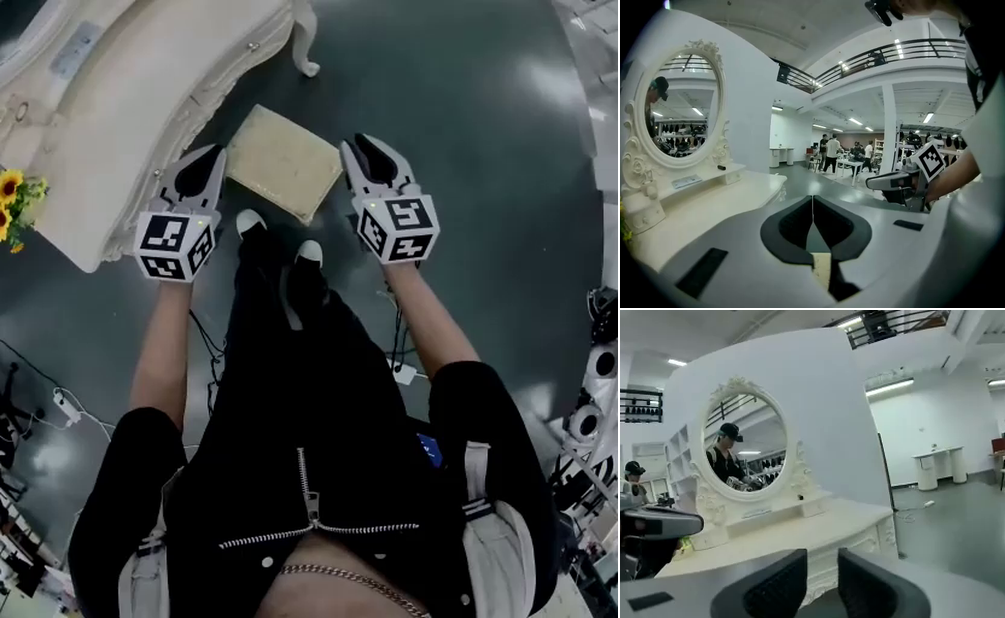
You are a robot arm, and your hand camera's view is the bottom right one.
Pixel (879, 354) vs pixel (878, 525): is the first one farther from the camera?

yes

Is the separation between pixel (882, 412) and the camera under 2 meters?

no

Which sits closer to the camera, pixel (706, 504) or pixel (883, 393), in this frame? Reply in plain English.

The closer one is pixel (706, 504).

